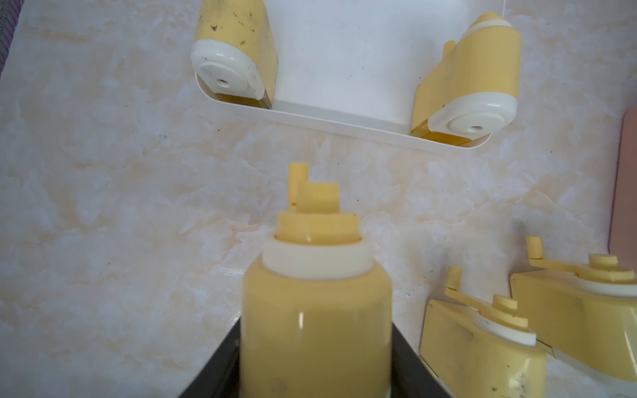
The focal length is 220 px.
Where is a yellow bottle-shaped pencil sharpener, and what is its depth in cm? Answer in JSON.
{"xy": [481, 353], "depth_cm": 15.1}
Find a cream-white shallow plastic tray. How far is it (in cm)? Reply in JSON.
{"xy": [359, 51], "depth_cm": 23.9}
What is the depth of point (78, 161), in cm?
22.4
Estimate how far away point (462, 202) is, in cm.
23.3
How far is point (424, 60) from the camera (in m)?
0.241
